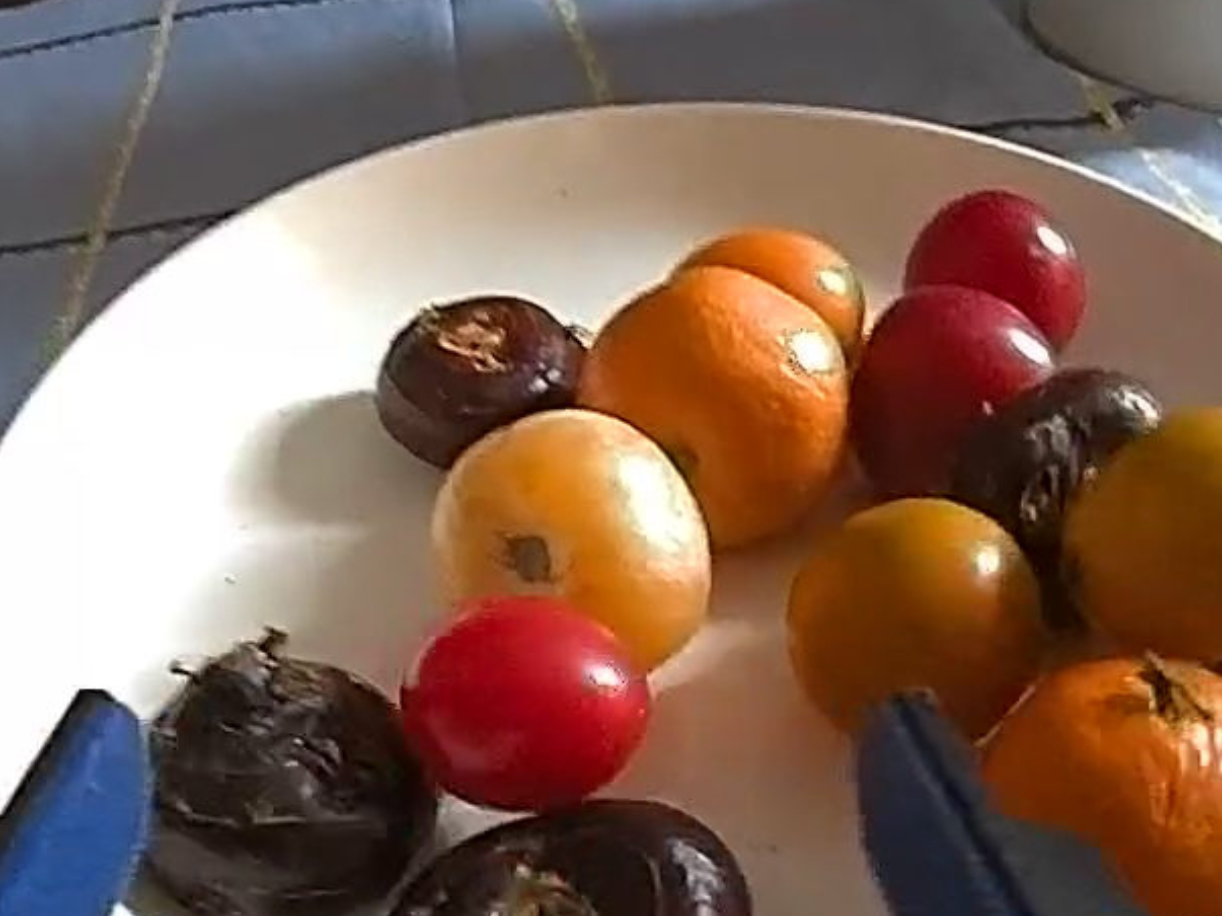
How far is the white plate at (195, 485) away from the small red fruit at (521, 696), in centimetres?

About 10.4 cm

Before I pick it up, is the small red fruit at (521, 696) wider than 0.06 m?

No

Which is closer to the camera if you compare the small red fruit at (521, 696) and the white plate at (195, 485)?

The small red fruit

